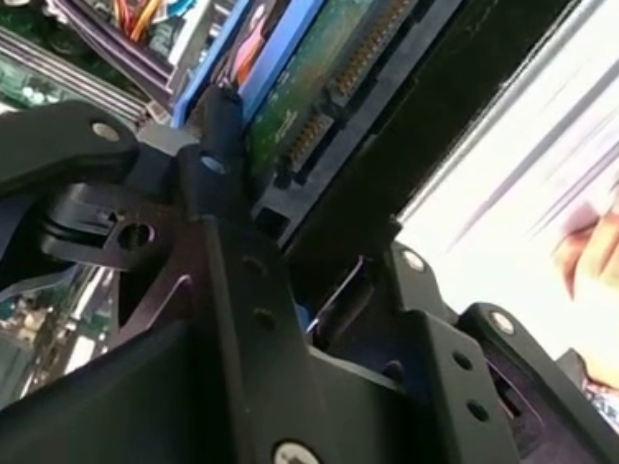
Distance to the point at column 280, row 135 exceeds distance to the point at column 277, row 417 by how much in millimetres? around 54mm
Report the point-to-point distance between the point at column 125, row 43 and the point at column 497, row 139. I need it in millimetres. around 247mm
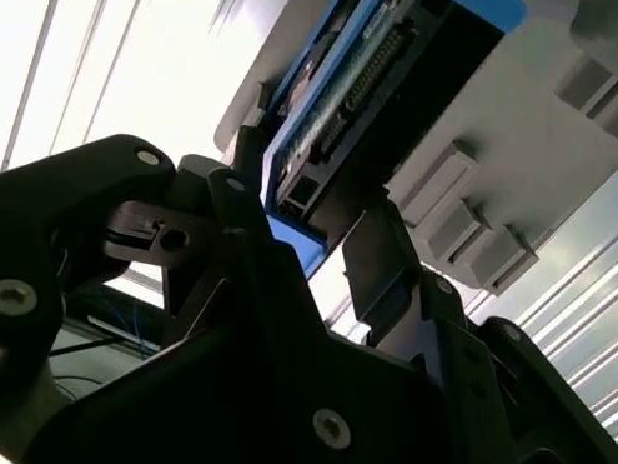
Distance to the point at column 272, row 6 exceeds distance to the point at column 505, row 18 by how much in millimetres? around 146mm
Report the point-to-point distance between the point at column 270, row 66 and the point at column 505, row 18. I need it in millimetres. around 173mm
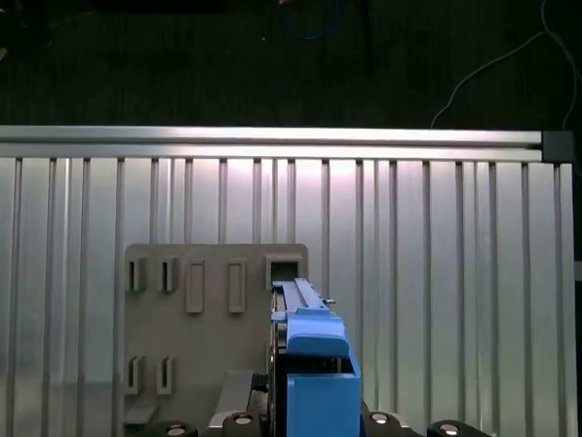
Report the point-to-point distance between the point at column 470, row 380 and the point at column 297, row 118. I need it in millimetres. around 975mm
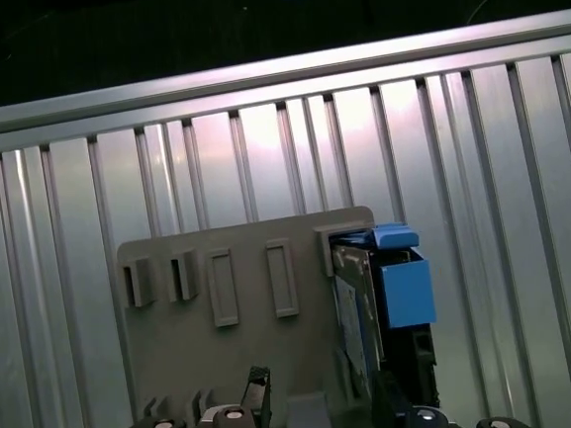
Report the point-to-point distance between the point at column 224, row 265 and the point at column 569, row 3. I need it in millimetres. around 1388mm
